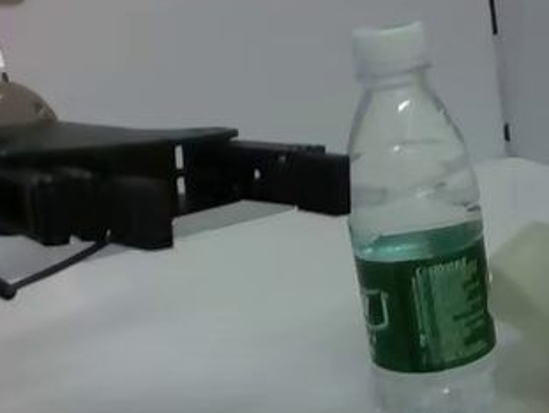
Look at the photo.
Please give distance of the bottle at 424,262 from the surface at 82,293.
A. 0.385 metres B. 1.178 metres C. 0.673 metres
A.
Tell me the depth offset from the surface at 23,157 to the surface at 135,337.
A. 0.164 metres B. 0.321 metres
B.
Is the surface at 82,293 or is the bottle at 424,262 the farther one from the camera?
A. the bottle at 424,262 B. the surface at 82,293
B.
